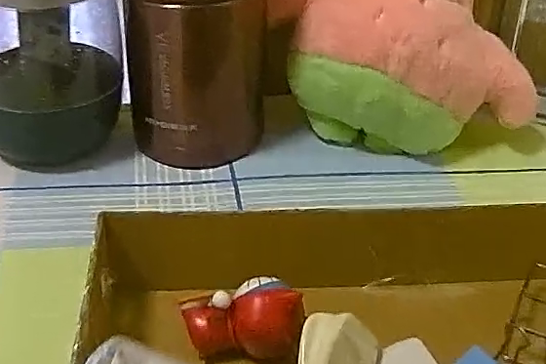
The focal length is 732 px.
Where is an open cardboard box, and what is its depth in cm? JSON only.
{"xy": [356, 221], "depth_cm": 43.5}
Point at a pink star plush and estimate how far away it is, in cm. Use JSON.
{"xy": [403, 35], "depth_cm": 52.4}
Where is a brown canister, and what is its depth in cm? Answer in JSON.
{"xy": [195, 35], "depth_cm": 50.5}
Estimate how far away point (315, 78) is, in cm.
55.9
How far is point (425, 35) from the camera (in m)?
0.527
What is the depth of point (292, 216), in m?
0.427
